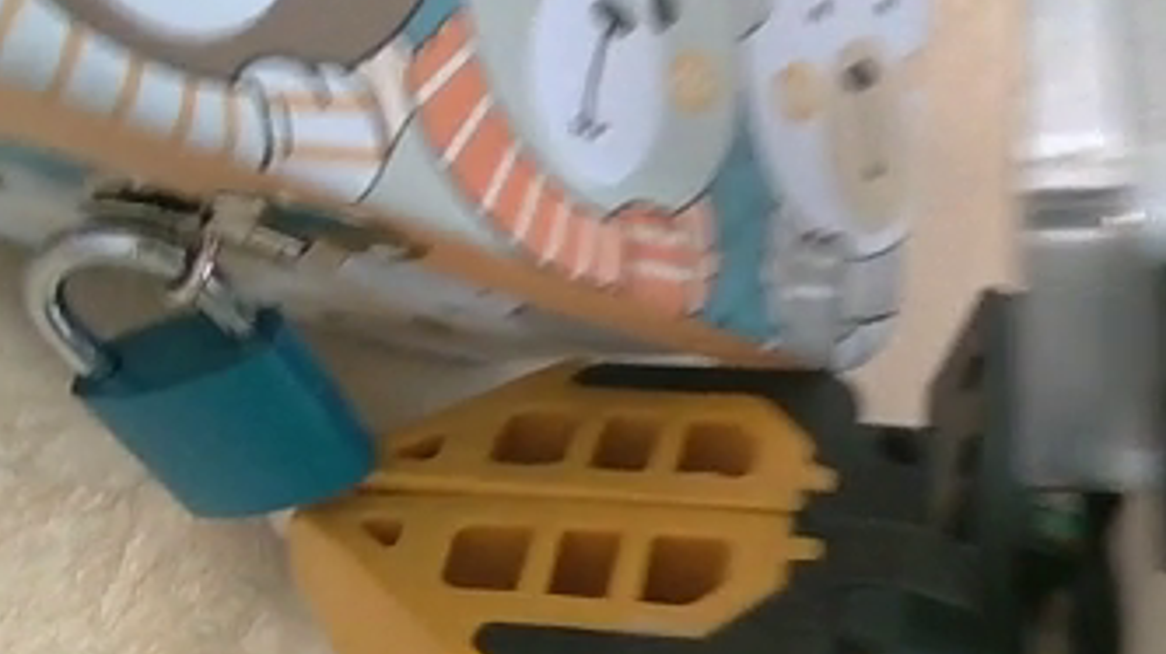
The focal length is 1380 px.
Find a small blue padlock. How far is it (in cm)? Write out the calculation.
Position in the image: (215, 393)
Edges: (125, 441), (253, 313)
Apparent size = sqrt((253 - 125)^2 + (441 - 313)^2) = 181 px
Physical size ≈ 2.1 cm
Depth = focal length * physical size / apparent size = 1380 * 2.1 / 181 = 16.0 cm
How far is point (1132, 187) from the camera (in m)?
0.111
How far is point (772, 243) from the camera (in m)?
0.169
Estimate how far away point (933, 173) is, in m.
0.345
